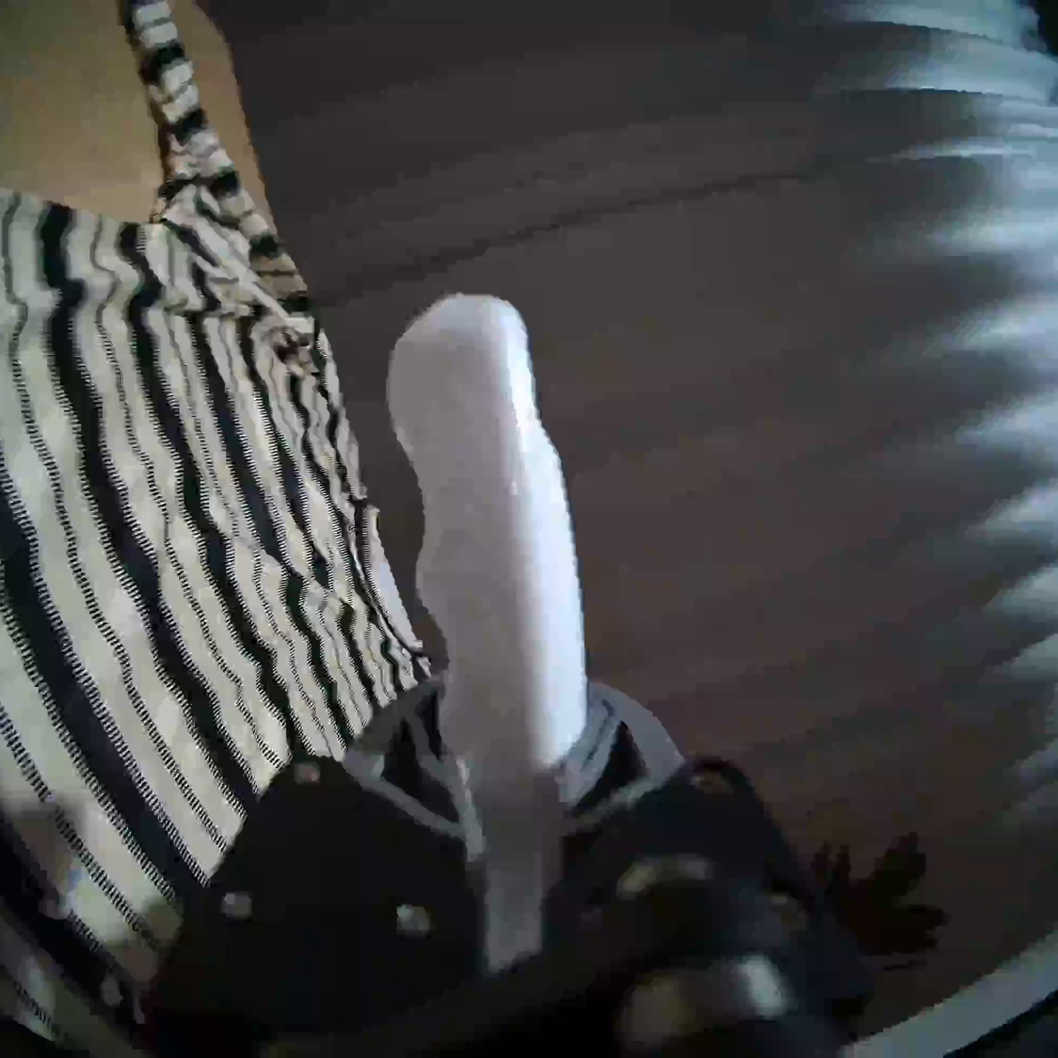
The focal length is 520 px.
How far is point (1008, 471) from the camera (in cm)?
112.4
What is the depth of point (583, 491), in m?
1.101
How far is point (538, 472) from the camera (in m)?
0.079
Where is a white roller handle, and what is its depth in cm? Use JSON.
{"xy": [497, 582], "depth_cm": 8.0}
